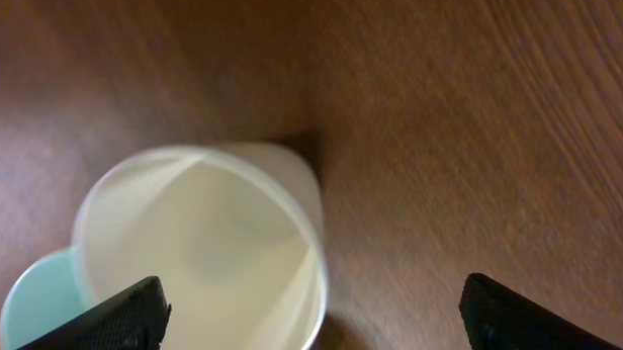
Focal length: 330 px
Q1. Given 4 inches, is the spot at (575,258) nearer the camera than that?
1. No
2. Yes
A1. 1. No

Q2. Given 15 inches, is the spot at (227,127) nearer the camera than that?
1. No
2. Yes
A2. 2. Yes

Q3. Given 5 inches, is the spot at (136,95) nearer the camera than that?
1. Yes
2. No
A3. 2. No

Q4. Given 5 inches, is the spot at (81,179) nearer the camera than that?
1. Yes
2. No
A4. 2. No

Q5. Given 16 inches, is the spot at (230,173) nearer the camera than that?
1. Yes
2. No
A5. 1. Yes

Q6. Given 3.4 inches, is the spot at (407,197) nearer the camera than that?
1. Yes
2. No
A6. 2. No

